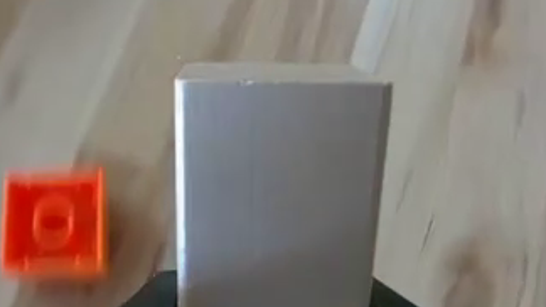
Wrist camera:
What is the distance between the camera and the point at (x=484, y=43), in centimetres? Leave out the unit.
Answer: 24.2
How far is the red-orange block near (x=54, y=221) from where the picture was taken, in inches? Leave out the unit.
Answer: 6.7
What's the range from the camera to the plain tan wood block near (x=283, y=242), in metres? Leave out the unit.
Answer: 0.081
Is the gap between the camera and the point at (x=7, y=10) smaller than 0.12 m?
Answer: no
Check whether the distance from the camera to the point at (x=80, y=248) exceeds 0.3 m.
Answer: no
